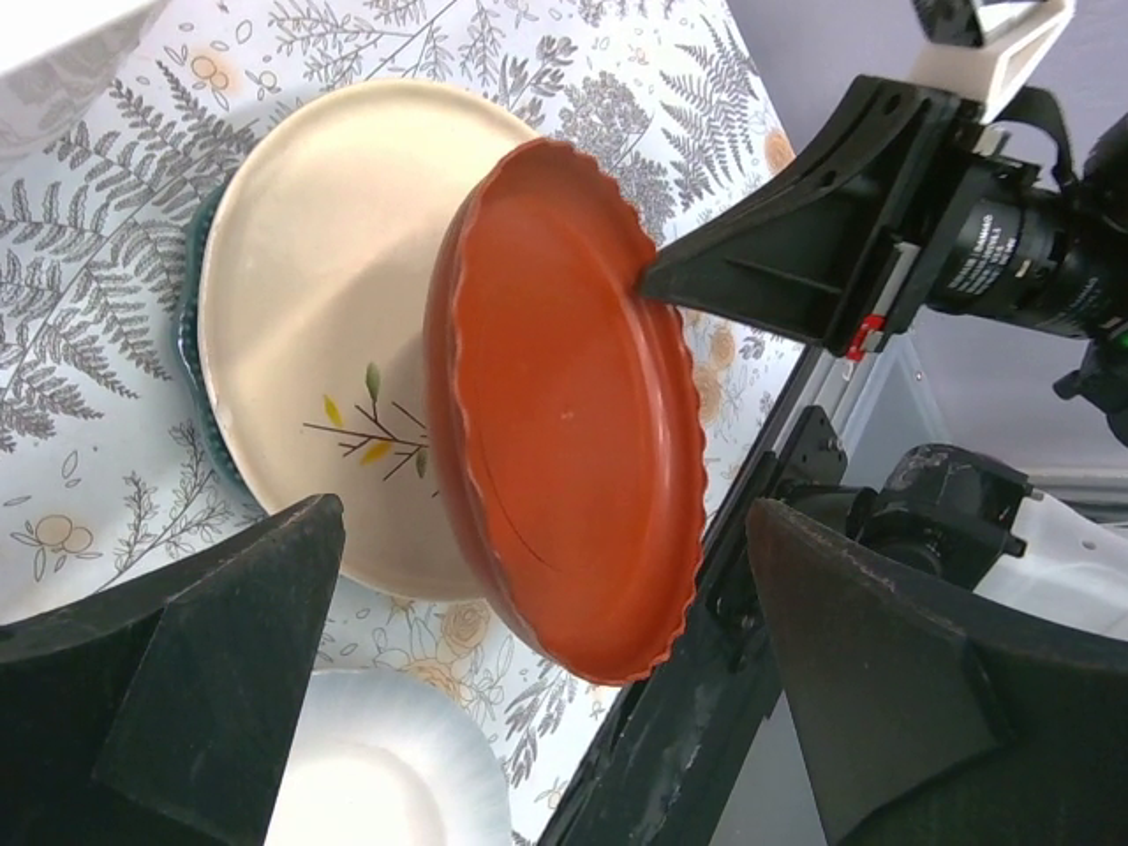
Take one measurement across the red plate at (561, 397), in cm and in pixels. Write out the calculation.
Physical size ~ 16.1 cm
Edge pixels: (521, 146), (606, 682)
Apparent size = sqrt((606 - 521)**2 + (682 - 146)**2) = 543 px
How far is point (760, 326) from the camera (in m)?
0.29
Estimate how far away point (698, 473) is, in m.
0.30
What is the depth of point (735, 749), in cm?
46.5
